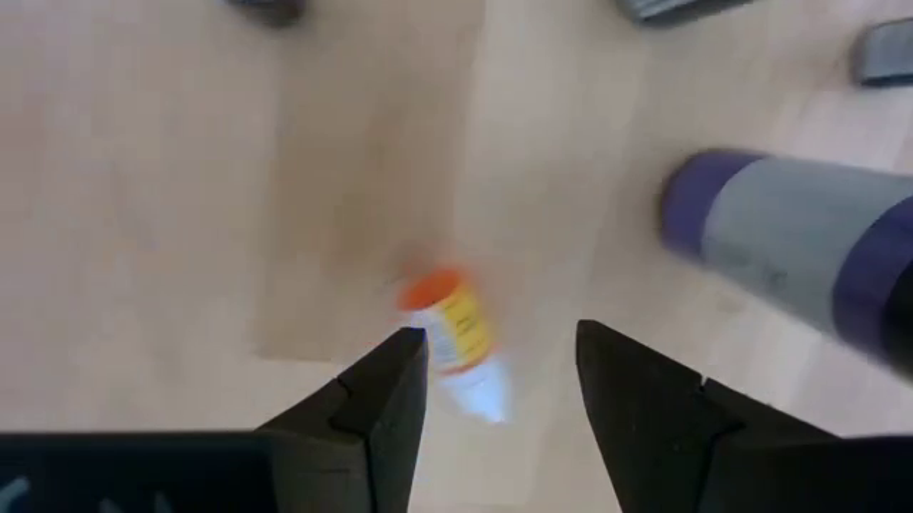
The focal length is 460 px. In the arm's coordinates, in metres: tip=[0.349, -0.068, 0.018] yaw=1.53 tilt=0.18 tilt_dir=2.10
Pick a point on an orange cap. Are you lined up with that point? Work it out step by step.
Orange cap: pixel (432, 288)
Spot straight below the gripper: (488, 309)
Error right in the image: about -0.015 m
Error up in the image: about 0.007 m
Image right, in the arm's axes = (cos(yaw), sin(yaw)) = (cos(1.53), sin(1.53)) = (0.041, 0.999)
Image up, in the arm's axes = (-sin(yaw), cos(yaw)) = (-0.999, 0.041)
Move = error right * image right + error up * image up = -0.015 * (0.041, 0.999) + 0.007 * (-0.999, 0.041) = (-0.008, -0.015) m
New position = tip + move = (0.349, -0.068) + (-0.008, -0.015) = (0.341, -0.083) m
Distance to move = sqrt((-0.008)^2 + (-0.015)^2) = 0.017 m
Lined up (within 0.02 m)? 0.017 < 0.02, so yes
